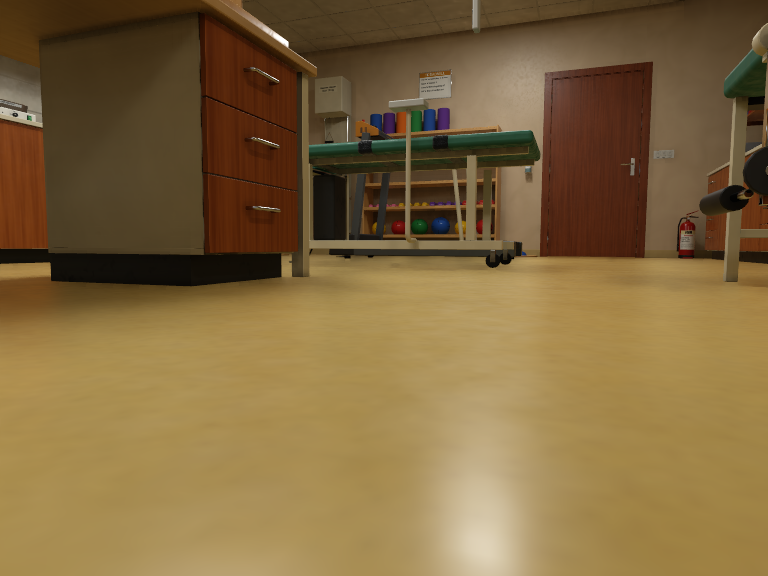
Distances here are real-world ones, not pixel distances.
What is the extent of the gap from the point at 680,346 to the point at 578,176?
19.623 feet

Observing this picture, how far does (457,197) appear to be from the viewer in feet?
14.81

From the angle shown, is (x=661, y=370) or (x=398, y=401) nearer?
(x=398, y=401)

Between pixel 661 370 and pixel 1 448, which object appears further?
pixel 661 370

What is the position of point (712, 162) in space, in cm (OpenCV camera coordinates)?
(354.8, -135.5, 564.6)

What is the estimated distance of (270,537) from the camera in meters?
0.21

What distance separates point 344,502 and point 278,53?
68.66 inches

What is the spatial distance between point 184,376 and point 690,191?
6.45 metres

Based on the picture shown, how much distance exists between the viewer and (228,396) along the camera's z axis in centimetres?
40.3

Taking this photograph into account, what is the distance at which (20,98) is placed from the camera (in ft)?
12.31

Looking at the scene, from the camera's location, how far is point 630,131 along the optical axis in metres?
5.89

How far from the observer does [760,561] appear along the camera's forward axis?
19.4 cm

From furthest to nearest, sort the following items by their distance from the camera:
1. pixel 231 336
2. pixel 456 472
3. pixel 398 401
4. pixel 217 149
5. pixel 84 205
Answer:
pixel 84 205 > pixel 217 149 > pixel 231 336 > pixel 398 401 > pixel 456 472

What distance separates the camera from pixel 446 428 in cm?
33.4

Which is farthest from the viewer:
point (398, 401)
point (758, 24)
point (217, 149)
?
point (758, 24)

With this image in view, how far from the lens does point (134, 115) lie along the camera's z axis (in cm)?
150.5

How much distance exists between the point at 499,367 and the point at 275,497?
0.31 metres

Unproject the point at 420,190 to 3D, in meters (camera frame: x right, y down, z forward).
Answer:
(0.473, -1.263, 6.774)

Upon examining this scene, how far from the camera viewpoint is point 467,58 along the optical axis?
6449 millimetres

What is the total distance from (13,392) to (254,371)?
0.611 feet

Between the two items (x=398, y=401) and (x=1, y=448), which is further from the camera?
(x=398, y=401)

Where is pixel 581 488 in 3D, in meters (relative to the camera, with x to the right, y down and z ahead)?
(0.095, 0.097, 0.252)

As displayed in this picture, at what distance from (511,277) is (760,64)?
972mm
